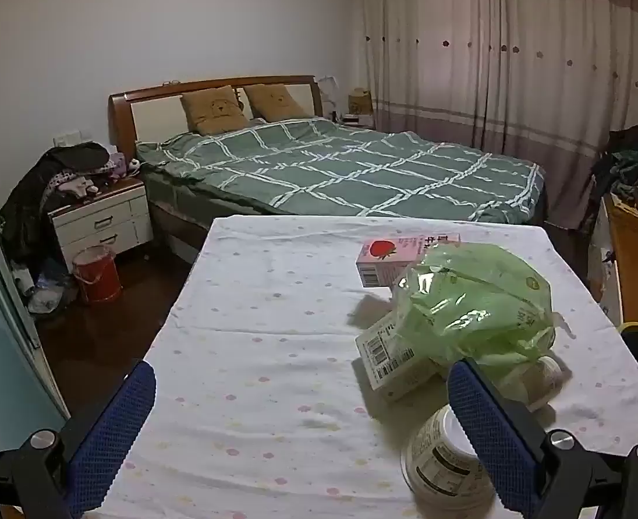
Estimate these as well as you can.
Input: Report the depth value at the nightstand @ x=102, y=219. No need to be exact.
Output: 166 cm or so.
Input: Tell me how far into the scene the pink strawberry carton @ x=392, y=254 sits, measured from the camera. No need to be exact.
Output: Depth: 41 cm.
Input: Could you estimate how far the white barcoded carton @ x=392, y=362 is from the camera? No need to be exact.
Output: It's about 31 cm away.
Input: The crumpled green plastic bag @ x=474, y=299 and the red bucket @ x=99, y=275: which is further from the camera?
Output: I'd go with the red bucket.
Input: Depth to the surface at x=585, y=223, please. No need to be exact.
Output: Estimated at 239 cm.
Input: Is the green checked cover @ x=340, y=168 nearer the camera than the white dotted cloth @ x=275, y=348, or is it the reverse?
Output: The white dotted cloth.
